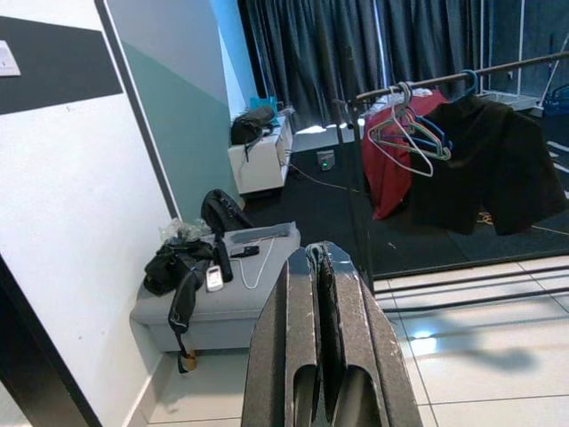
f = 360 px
The z-distance from the camera to point column 506, row 367 is 39 in.
The distance between the lens and point column 123, row 330 is 41 in.
The straight-line distance between point column 547, row 396 and point column 227, row 302 is 34 in.
